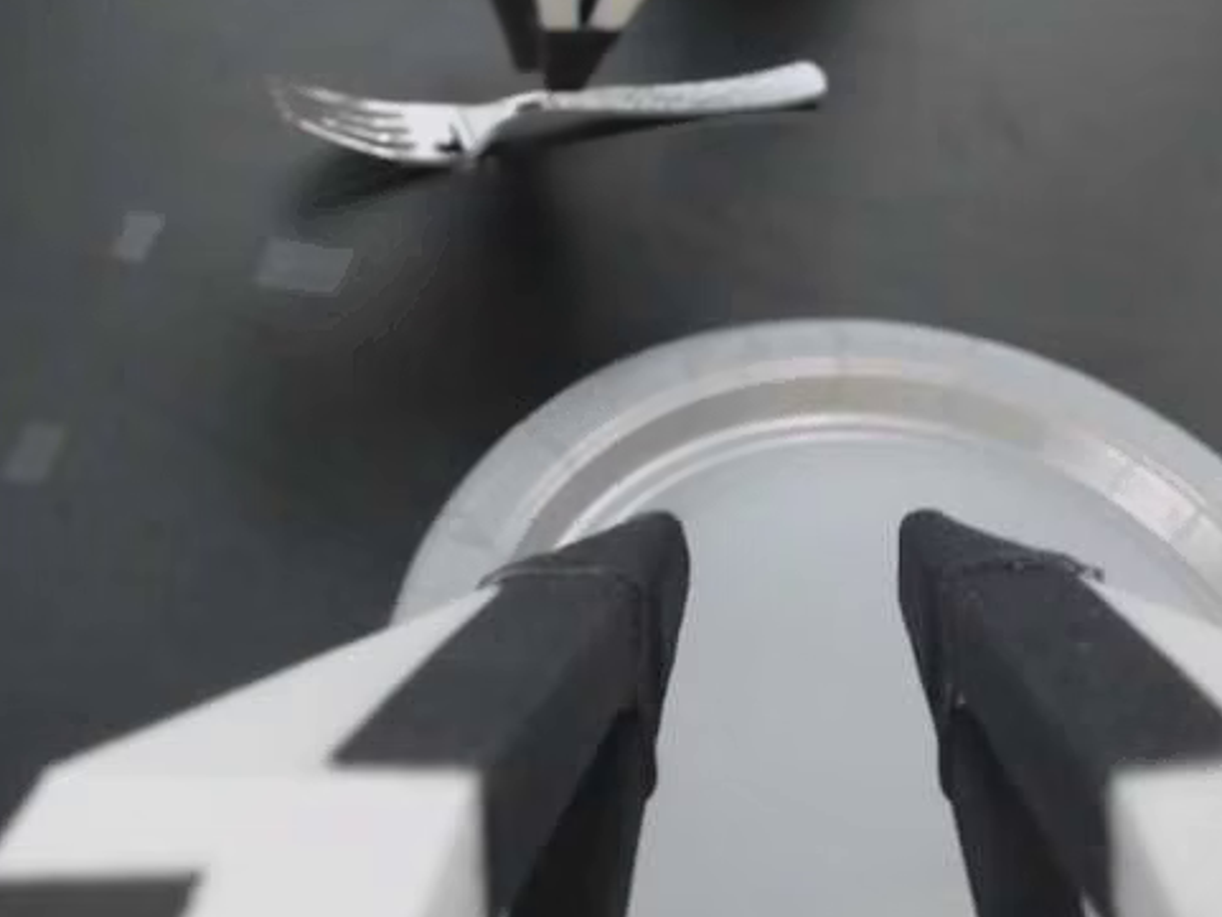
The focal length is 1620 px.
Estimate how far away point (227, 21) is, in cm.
52.4
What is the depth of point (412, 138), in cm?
49.7
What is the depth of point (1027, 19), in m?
0.620
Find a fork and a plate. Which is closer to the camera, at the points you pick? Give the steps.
Fork: at (420, 135), depth ~ 49.8 cm
Plate: at (799, 913), depth ~ 36.9 cm
Compare the depths: 36.9 < 49.8
Answer: plate
